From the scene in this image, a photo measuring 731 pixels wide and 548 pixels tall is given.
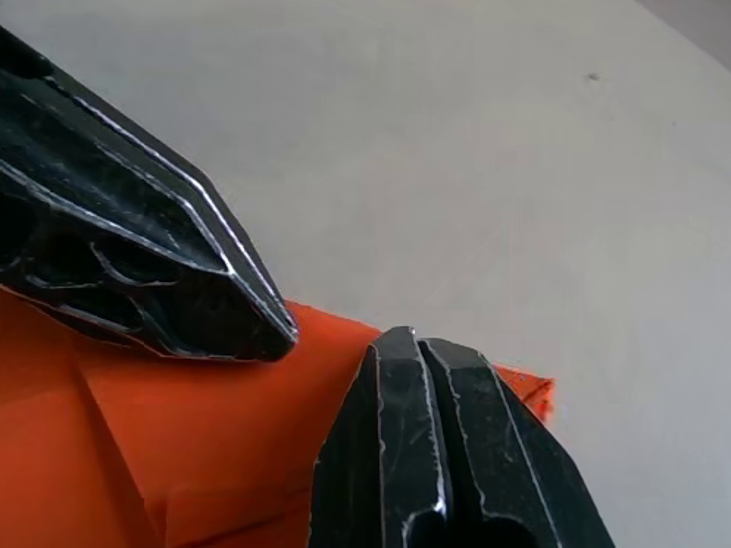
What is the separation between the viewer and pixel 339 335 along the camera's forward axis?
10.6cm

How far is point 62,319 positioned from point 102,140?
0.090 feet

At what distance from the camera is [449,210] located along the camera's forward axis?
13.2cm

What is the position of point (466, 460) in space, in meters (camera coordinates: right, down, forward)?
(0.011, 0.020, 0.062)

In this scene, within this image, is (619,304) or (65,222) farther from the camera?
(619,304)

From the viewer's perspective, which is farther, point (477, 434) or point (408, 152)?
point (408, 152)

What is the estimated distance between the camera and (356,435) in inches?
2.77

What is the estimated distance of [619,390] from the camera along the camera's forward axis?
0.364 feet

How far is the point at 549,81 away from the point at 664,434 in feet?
0.358

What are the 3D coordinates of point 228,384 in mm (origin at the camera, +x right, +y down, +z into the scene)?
(-23, 19, 97)

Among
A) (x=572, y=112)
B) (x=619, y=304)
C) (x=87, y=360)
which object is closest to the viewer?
(x=87, y=360)

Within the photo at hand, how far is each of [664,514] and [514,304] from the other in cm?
4.7

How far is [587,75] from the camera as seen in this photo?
6.99 inches

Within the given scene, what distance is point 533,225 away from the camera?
13.4cm

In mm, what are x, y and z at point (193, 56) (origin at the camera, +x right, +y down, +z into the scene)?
(-42, -54, 143)

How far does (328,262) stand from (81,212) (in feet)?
0.169

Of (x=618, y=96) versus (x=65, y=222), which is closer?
(x=65, y=222)

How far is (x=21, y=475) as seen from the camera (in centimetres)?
8.5

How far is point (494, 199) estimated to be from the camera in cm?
13.7

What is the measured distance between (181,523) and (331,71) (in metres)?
0.114

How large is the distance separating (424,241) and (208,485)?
2.61 inches

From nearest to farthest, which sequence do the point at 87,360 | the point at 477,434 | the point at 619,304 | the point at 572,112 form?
1. the point at 477,434
2. the point at 87,360
3. the point at 619,304
4. the point at 572,112

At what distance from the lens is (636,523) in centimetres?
9.4
